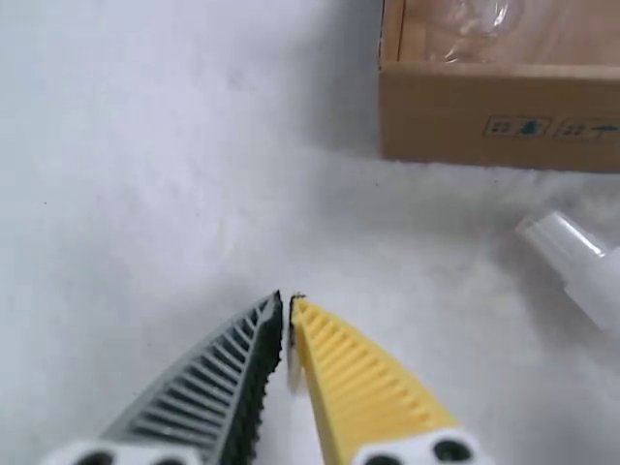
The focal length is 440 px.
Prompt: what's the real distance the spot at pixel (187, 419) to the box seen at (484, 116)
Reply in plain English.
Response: I get 122 mm.

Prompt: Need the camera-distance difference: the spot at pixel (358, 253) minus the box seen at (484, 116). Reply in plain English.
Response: 25 mm farther.

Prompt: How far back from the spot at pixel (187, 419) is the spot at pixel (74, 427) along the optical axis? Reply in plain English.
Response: By about 83 mm.

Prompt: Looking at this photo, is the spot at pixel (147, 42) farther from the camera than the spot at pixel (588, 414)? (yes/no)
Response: yes

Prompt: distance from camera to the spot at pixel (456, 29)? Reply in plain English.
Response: Close to 184 mm.

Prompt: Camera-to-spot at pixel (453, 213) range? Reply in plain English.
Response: Somewhere near 163 mm.

